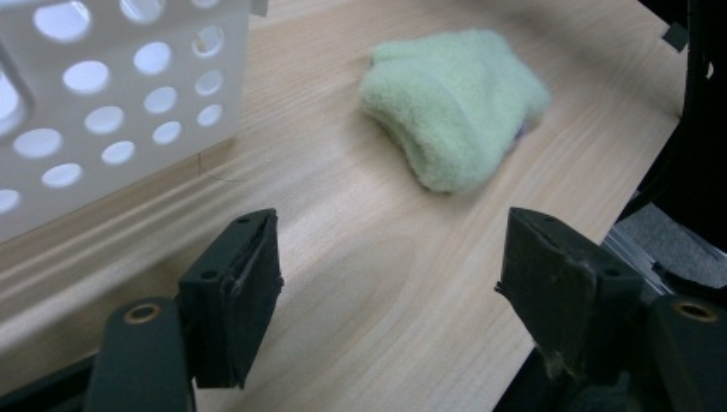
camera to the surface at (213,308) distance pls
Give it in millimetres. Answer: 65
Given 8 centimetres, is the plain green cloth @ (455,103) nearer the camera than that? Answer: no
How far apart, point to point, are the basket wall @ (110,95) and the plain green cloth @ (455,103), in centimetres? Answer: 12.0
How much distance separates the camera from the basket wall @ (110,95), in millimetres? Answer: 91
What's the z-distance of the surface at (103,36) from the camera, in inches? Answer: 3.1
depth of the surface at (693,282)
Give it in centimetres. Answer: 105.0
